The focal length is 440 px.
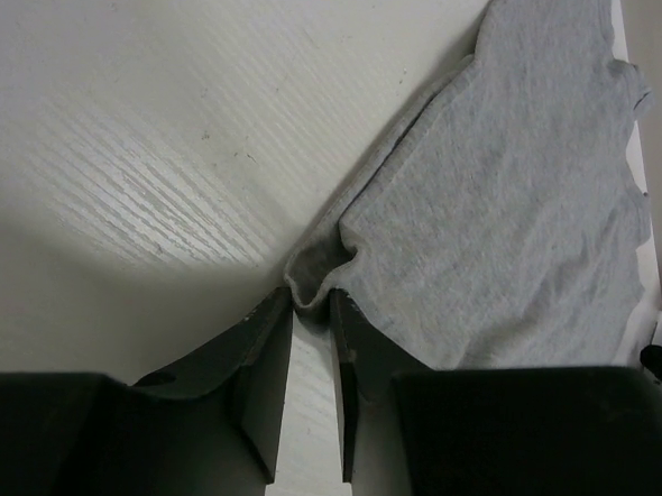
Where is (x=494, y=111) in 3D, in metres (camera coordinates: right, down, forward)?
(0.085, -0.071, 0.229)

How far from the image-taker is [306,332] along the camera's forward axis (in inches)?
6.51

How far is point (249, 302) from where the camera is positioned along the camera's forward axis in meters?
0.145

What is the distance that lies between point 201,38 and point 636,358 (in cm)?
66.4

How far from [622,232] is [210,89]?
41.8 cm

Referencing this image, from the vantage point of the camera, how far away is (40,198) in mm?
100

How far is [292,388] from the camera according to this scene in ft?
0.538

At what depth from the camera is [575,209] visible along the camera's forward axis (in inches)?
12.84

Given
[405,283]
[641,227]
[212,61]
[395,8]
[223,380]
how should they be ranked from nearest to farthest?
[223,380], [212,61], [395,8], [405,283], [641,227]

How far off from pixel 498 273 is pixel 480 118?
9.2 cm

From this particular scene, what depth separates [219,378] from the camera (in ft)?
0.243

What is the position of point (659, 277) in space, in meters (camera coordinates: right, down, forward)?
(0.454, 0.041, 0.608)

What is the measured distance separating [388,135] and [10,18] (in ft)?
0.416

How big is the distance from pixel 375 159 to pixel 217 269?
3.06 inches

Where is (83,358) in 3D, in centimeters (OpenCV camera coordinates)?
(-6.4, 2.9, 11.1)

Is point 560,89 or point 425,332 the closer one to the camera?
point 425,332

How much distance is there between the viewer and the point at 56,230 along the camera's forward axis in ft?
0.339

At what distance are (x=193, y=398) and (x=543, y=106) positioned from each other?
282mm

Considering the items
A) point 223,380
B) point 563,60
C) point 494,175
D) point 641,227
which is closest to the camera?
point 223,380

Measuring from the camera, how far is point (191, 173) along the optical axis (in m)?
0.124

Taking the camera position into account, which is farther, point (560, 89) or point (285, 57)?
point (560, 89)

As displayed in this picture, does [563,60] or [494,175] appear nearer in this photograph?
[494,175]

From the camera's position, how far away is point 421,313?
0.692 ft
